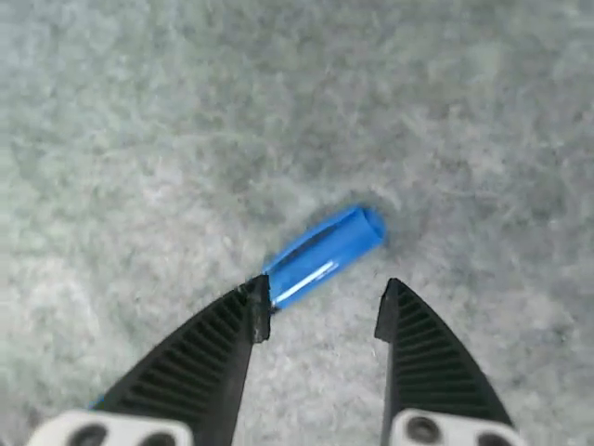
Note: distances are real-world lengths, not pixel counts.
Question: How far does the point at (342,252) sit from the point at (383,224)?
Answer: Approx. 16 mm

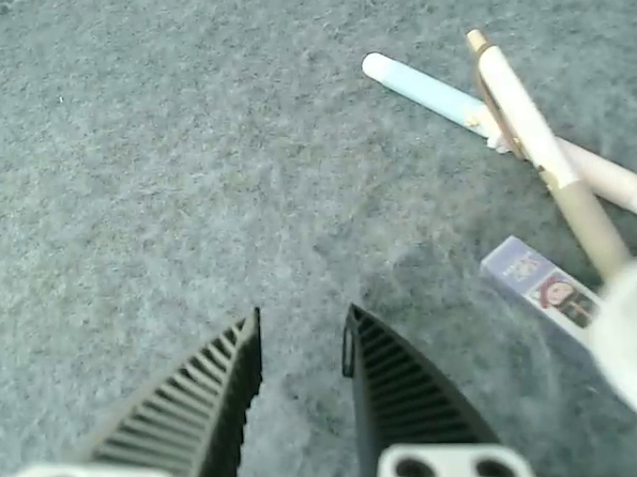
Question: How far does the point at (65,209) sit from the point at (329,443)?
Answer: Approx. 175 mm

